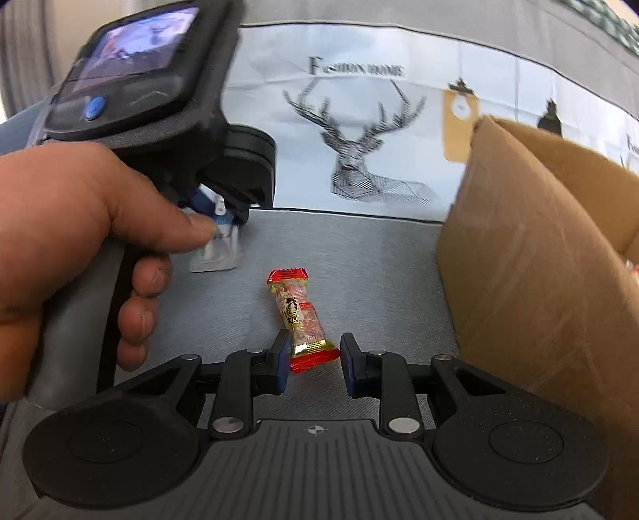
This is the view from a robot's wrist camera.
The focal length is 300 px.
- Estimate, in the real 3D scene, the distance from the grey sofa seat at <360, 256> to pixel <150, 228>. [mm] No need to be exact. Answer in JSON.
- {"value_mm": 181}
- Estimate, in the real 3D scene, the distance from pixel <236, 143> to pixel <519, 293>. [mm] No need to be exact. Answer in JSON.
- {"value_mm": 164}
- Estimate, in the real 3D scene, the distance from pixel <84, 339> to pixel <132, 359>. [mm] No need to be exact. Answer in JSON.
- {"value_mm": 27}
- Estimate, in the real 3D scene, the distance from pixel <247, 389> to pixel <503, 314>. [mm] No need to be exact. Answer in JSON.
- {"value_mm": 137}
